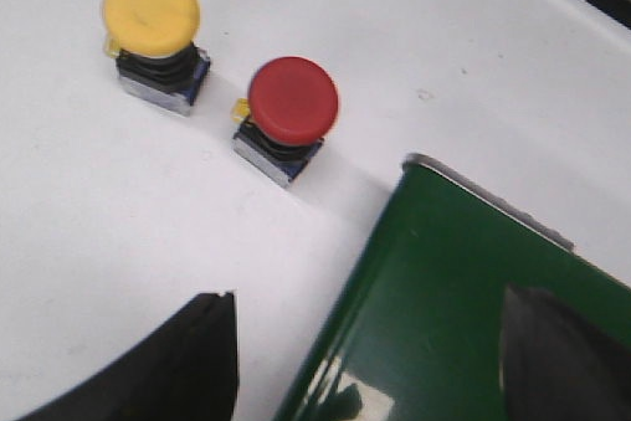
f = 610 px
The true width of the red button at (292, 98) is 0.037 m.
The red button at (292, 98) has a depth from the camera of 0.254 m.
